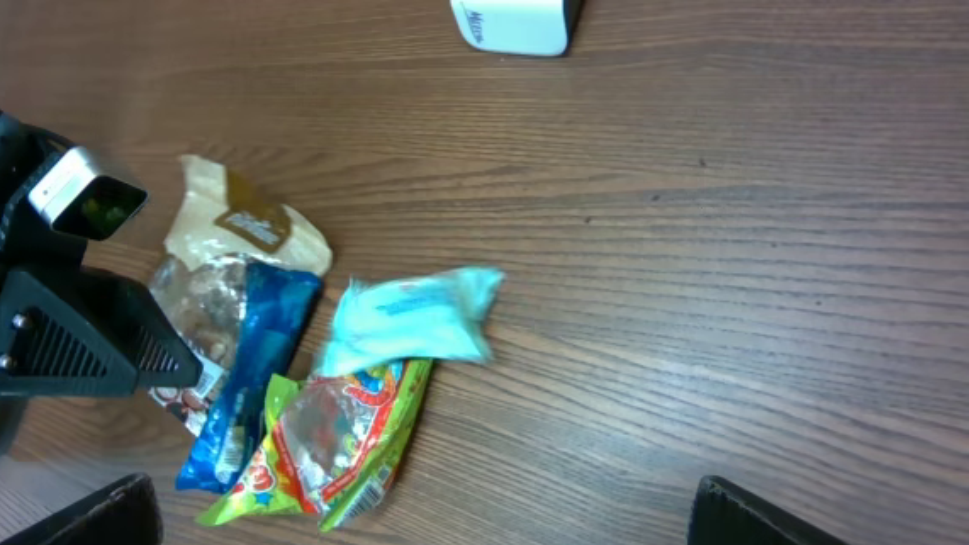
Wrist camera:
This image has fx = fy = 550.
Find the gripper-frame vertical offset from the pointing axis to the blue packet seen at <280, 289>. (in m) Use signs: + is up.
-0.105

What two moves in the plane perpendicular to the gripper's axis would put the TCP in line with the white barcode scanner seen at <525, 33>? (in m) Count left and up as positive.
(-0.075, 0.085)

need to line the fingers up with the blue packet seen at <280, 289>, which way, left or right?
left

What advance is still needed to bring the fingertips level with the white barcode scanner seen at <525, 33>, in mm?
384

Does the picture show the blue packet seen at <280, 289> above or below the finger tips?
above

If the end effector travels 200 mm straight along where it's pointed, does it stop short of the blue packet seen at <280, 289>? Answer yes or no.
yes

